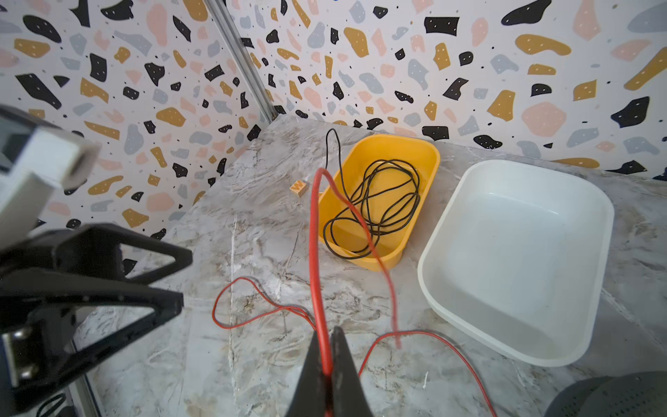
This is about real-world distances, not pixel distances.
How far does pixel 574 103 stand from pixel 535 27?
0.125 metres

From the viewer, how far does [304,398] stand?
2.44 inches

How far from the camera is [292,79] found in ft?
2.102

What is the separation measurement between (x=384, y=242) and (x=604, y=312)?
268 mm

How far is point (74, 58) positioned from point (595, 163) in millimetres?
946

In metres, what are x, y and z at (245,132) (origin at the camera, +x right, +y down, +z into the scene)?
(-0.267, -0.220, 0.756)

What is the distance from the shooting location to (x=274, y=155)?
0.638 meters

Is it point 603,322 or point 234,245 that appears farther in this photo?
point 234,245

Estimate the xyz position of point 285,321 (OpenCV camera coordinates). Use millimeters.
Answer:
(-68, 174, 377)

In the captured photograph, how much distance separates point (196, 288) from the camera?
463 mm

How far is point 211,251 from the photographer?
507mm

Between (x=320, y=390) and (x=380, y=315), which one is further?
(x=380, y=315)

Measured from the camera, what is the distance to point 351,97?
577 millimetres

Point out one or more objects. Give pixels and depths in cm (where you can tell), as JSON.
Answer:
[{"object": "wire", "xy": [314, 253]}, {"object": "empty white tub", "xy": [505, 253], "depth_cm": 34.0}]

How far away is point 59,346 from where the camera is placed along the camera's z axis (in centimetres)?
13.0

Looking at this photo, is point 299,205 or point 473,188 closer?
point 473,188

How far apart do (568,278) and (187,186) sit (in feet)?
2.626

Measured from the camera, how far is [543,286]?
1.001 ft
